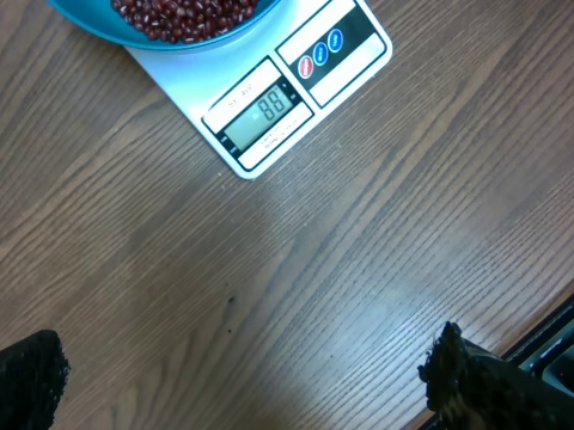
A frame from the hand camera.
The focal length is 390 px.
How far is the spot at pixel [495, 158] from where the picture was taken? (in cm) 33.3 cm
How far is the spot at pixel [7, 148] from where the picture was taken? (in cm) 28.4 cm
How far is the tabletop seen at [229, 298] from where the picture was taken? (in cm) 32.0 cm
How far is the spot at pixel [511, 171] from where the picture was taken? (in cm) 33.6 cm
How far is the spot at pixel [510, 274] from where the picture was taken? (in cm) 34.7 cm
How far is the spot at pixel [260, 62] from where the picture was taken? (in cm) 28.0 cm
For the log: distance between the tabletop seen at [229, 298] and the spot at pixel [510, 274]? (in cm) 24.1 cm
